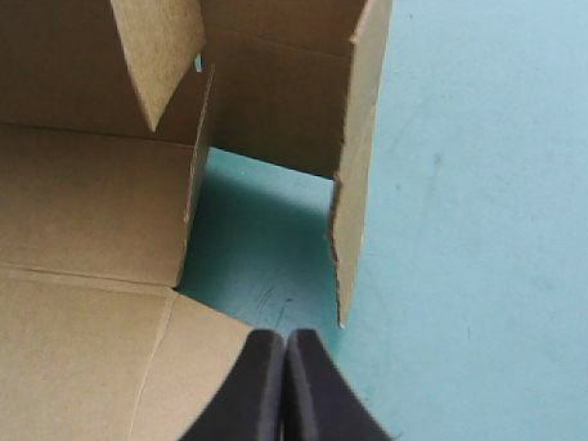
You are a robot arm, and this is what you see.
The camera is separated from the spot at (556, 305) by 14.6in.
From the look of it, the spot at (283, 220) is 15.6in from the camera.
From the look of it, the spot at (18, 201) is 15.3in from the camera.
As the crow flies, the spot at (18, 201) to the spot at (182, 112) is 4.6in.
In this image, the depth of the spot at (182, 112) is roughly 14.6in.
The distance from the camera to the spot at (124, 190) comes out to 15.5in.
The spot at (308, 184) lies at roughly 16.3in from the camera.
